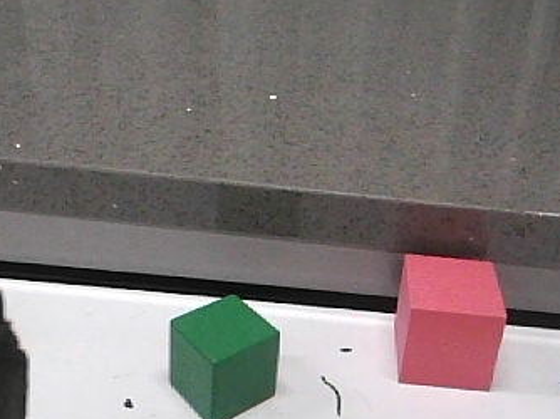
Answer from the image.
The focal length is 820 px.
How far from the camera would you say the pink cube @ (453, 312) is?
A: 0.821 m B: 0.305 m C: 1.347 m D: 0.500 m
D
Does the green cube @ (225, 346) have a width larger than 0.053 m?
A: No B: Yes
B
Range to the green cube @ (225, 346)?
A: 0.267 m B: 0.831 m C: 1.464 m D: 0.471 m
D
